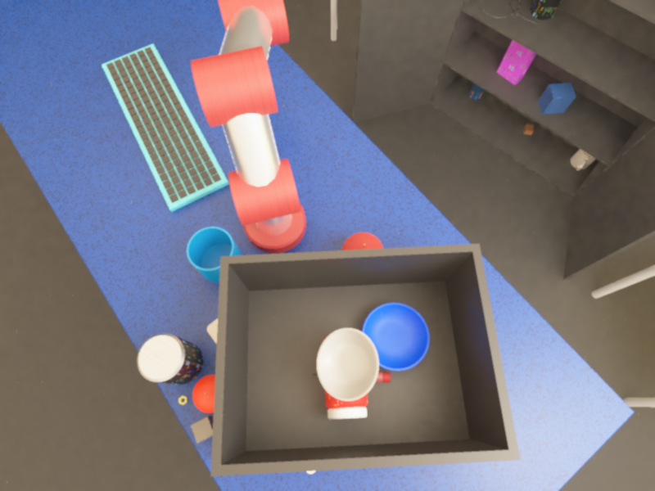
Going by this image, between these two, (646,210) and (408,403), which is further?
(646,210)

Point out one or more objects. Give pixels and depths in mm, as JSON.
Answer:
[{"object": "mug", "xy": [210, 250], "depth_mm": 821}, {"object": "block", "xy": [203, 429], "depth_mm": 682}, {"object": "can", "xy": [169, 359], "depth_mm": 645}, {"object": "bowl", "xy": [397, 335], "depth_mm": 755}]

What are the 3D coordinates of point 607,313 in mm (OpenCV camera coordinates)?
(1035, 250, 1539)

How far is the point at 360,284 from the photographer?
78.6cm

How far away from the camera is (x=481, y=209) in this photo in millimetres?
1694

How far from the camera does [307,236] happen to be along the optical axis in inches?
32.83

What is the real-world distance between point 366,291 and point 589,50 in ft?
3.926

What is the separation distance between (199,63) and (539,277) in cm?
147.0

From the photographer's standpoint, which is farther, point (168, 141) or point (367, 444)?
point (168, 141)

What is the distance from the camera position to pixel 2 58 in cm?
100.7

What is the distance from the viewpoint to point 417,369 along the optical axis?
738mm

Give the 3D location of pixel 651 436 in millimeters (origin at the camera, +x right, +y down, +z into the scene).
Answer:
(1083, 640, 1391)

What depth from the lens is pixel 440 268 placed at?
0.716 meters

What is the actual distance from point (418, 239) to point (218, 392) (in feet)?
1.548

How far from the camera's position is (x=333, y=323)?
2.521 ft

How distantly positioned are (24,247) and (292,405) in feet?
4.941

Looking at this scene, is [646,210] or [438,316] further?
[646,210]

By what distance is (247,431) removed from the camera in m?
0.705
